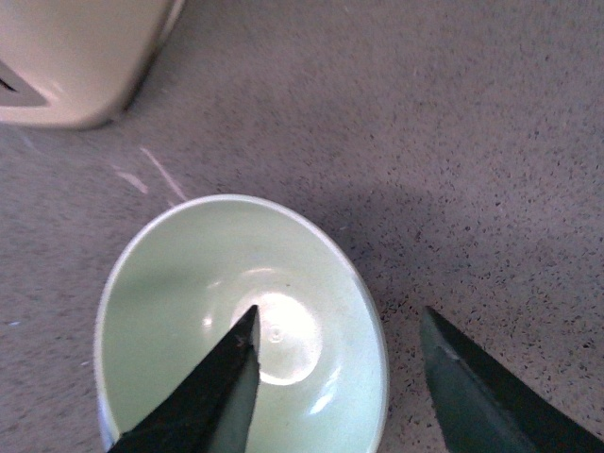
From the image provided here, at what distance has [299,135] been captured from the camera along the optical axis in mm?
274

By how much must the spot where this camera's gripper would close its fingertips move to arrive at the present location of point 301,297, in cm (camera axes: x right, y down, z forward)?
(-0.8, 1.5, 10.9)

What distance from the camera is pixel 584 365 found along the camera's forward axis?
0.188 meters

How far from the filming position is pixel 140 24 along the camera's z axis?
1.006 ft

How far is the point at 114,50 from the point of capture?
28.4cm

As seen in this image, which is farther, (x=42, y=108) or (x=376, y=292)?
(x=42, y=108)

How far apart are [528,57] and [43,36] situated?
1.062 ft

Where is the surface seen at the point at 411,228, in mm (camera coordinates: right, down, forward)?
(67, -1, 231)

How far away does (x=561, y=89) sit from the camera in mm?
249

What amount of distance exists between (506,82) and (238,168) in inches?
7.77

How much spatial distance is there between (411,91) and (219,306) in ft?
0.655

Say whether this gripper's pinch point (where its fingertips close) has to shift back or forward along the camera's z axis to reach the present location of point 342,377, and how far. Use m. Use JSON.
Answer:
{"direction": "forward", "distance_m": 0.086}

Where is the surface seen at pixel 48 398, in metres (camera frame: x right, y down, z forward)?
(-0.160, 0.106, 0.234)

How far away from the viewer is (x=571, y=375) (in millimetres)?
187

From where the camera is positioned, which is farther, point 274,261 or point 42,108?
point 42,108

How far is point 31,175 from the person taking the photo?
31.0 cm

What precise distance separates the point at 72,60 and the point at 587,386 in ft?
1.193

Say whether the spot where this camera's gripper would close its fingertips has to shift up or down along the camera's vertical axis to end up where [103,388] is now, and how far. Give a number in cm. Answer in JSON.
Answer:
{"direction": "down", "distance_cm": 4.5}

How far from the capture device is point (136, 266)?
0.548 feet

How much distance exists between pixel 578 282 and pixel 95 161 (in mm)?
343

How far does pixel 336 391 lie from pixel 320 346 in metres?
0.026

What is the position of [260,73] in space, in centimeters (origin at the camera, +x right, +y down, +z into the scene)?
(-3.5, -12.9, 30.6)

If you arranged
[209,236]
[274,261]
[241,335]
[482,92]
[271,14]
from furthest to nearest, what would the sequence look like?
[271,14]
[482,92]
[274,261]
[209,236]
[241,335]

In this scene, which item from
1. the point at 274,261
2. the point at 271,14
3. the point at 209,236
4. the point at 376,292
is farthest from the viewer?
the point at 271,14

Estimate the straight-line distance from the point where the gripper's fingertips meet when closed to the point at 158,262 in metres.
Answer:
0.105

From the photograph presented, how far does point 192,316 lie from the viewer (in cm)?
19.9

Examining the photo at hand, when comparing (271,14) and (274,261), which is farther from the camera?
(271,14)
